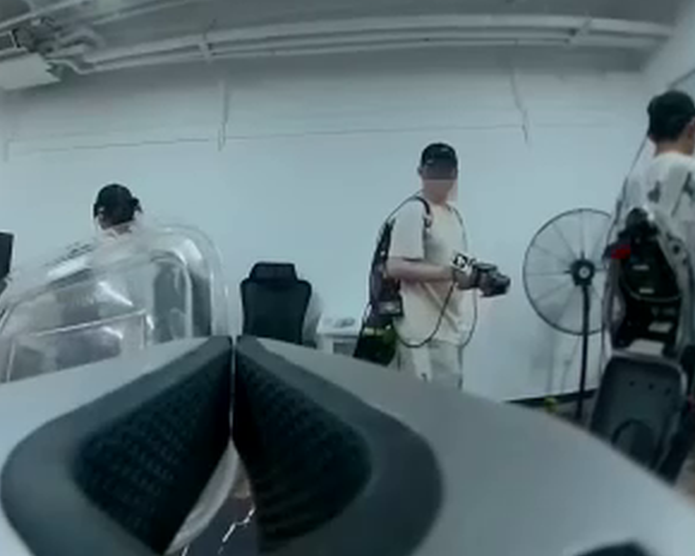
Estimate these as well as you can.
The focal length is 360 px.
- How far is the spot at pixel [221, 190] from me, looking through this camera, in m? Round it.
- 2.7 metres from the camera.
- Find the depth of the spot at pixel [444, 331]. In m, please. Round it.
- Estimated at 1.7 metres.
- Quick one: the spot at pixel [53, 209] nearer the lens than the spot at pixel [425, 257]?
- no
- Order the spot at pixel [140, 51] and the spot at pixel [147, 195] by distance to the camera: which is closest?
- The spot at pixel [140, 51] is in front.
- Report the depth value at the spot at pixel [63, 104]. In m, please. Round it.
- Roughly 2.6 metres.
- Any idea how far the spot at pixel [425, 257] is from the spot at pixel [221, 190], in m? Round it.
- My estimate is 1.8 metres.
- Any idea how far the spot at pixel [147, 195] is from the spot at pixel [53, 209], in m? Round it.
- I'd say 1.1 metres.
